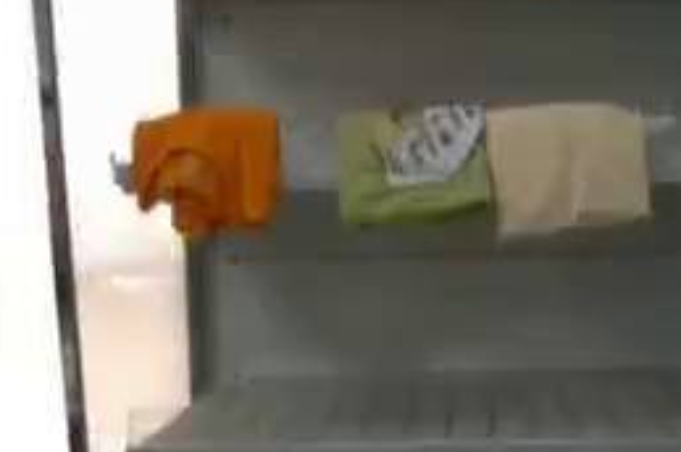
The fabric at (x=569, y=169) measures 187mm across.
